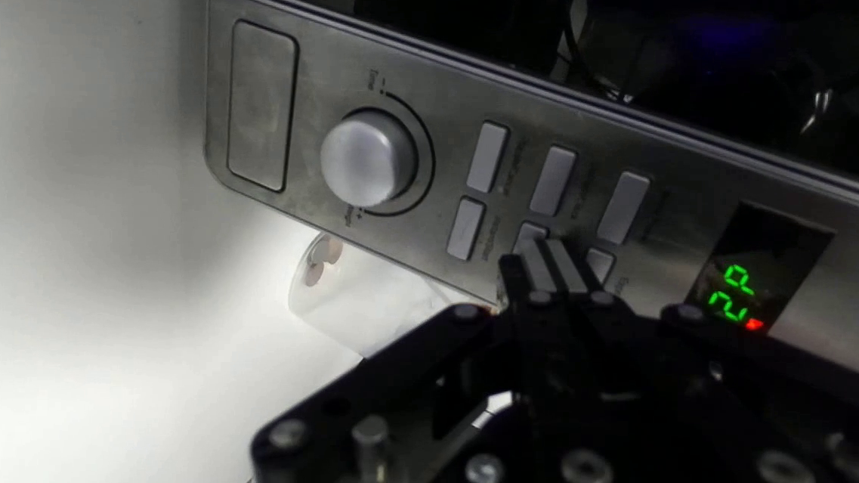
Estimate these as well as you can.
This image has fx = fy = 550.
<question>Compared with the round knob, is the lit display down or up in the picture?</question>
<answer>down</answer>
<question>To bring the lit display to the round knob, is the motion to the right or to the left in the image?</question>
<answer>left</answer>
<question>Would the robot find the round knob too wide for its fingers, which open to 8 centimeters? Yes or no?</question>
<answer>No</answer>
